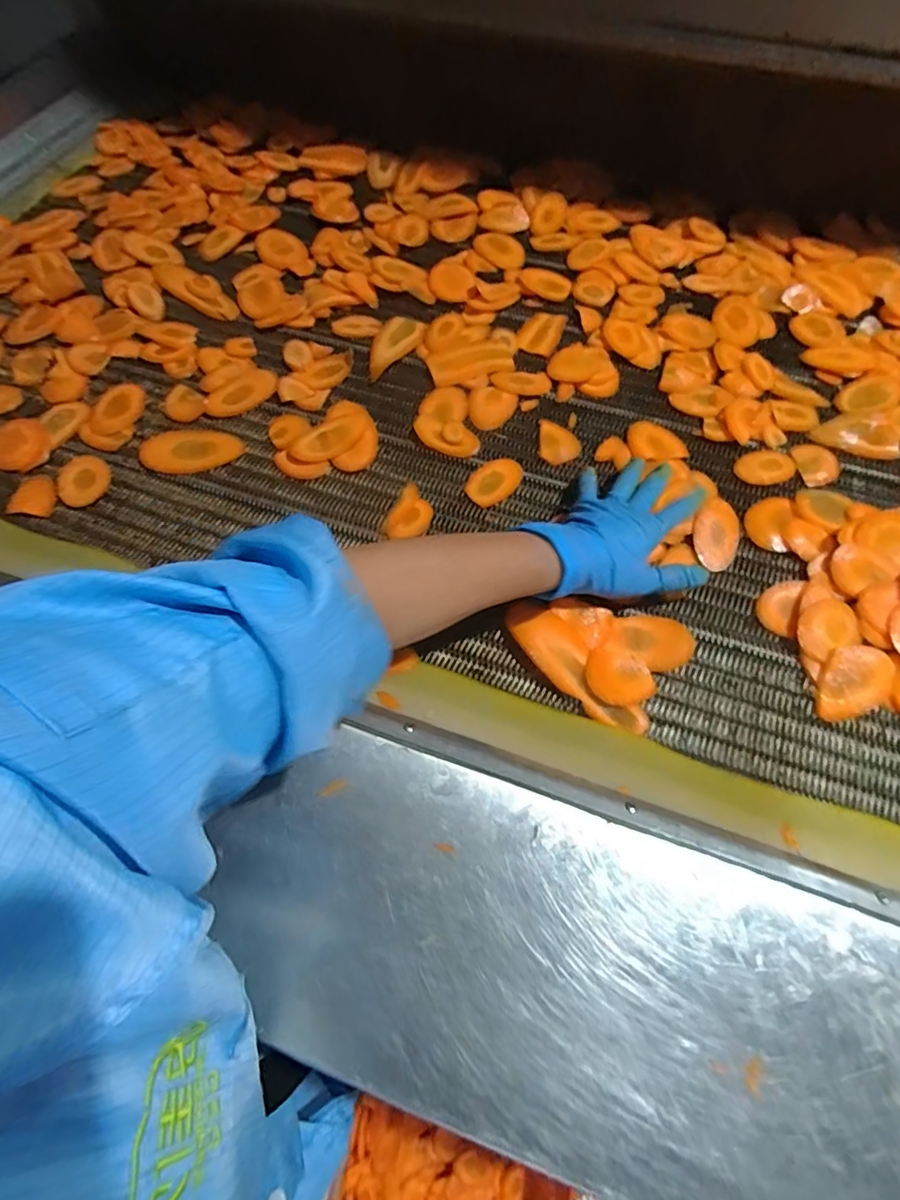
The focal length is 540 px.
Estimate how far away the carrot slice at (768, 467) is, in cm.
54.5
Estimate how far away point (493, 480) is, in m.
0.539
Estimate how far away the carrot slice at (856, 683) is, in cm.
44.0
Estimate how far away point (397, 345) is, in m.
0.628
